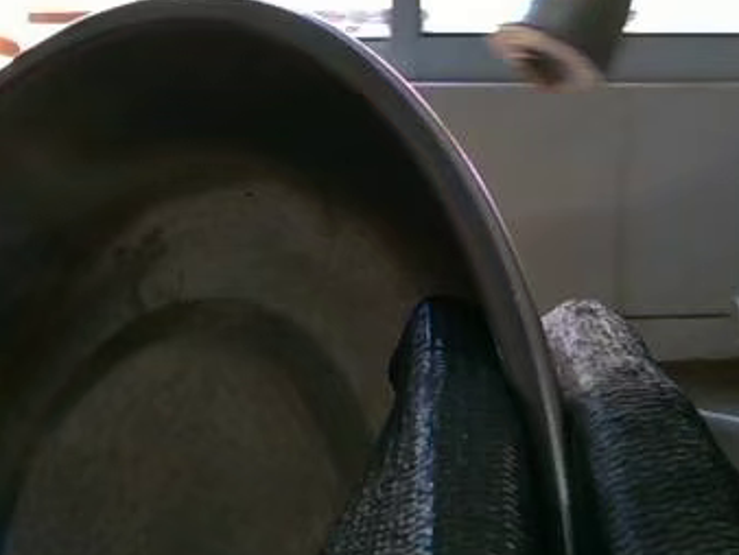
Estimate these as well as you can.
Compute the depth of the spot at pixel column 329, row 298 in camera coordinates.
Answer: The spot at pixel column 329, row 298 sits 14 cm from the camera.
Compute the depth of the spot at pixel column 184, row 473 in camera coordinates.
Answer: The spot at pixel column 184, row 473 sits 16 cm from the camera.
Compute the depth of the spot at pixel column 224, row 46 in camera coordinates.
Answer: The spot at pixel column 224, row 46 sits 13 cm from the camera.
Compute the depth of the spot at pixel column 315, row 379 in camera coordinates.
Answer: The spot at pixel column 315, row 379 sits 14 cm from the camera.
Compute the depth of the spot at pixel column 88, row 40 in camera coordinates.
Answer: The spot at pixel column 88, row 40 sits 14 cm from the camera.
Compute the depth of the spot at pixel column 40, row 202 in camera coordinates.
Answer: The spot at pixel column 40, row 202 sits 17 cm from the camera.
